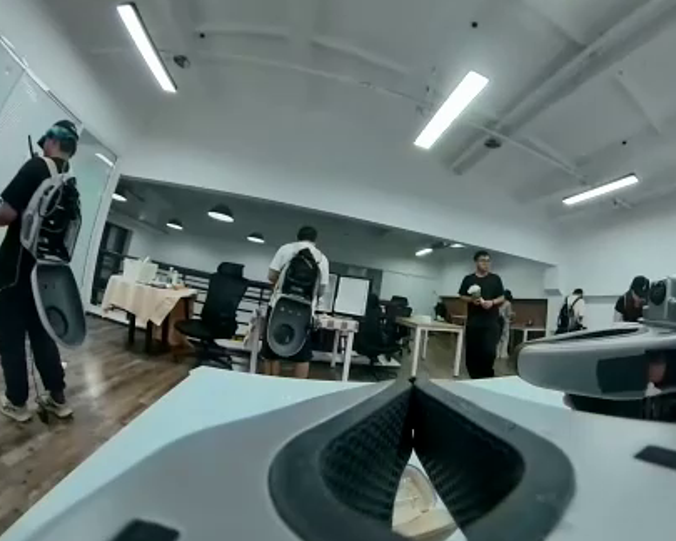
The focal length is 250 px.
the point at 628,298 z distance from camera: 1.35 m
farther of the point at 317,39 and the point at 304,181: the point at 304,181
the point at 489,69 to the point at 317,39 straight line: 1.97 m
